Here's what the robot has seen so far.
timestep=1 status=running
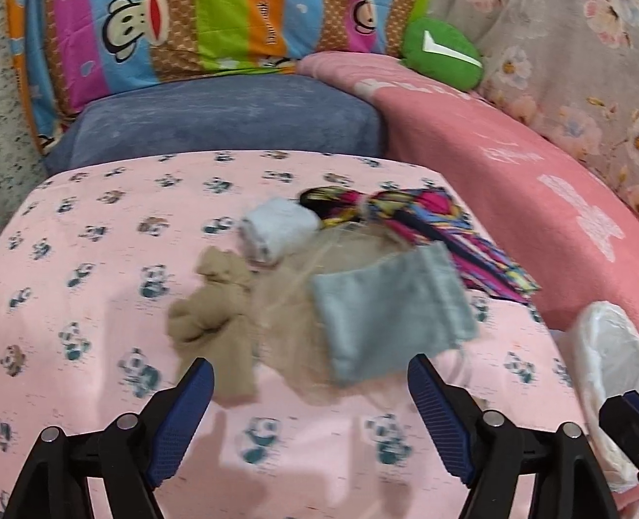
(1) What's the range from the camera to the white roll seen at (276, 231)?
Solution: 229 mm
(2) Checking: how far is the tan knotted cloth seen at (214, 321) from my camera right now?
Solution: 181 mm
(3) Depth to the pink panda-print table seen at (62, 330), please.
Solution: 178 mm
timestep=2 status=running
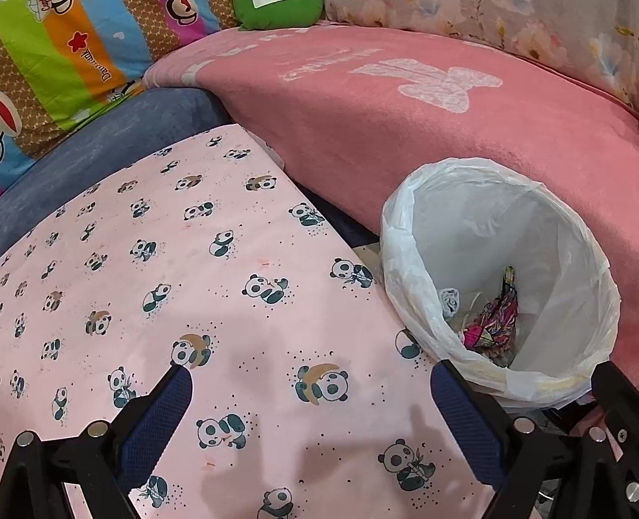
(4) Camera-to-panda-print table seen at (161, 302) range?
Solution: 238 mm
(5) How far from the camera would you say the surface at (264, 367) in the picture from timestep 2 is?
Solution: 197 mm
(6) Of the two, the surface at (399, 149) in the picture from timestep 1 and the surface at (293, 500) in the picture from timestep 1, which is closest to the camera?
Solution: the surface at (293, 500) in the picture from timestep 1
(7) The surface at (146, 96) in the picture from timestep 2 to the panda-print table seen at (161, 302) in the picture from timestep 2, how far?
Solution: 841 mm
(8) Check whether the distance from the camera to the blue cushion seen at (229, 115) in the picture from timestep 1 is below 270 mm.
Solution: no
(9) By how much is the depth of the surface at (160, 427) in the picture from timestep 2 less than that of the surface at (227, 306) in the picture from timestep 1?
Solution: 112 mm
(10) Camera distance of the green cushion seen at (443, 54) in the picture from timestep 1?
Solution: 917 mm
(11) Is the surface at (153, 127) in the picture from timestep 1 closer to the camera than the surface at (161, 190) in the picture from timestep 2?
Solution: no
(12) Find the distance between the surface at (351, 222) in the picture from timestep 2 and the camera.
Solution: 577 mm
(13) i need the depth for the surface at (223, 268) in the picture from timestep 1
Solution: 203 mm
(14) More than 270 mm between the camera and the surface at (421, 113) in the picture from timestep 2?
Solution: yes
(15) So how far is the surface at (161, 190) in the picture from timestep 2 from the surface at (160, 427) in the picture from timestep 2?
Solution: 342 mm
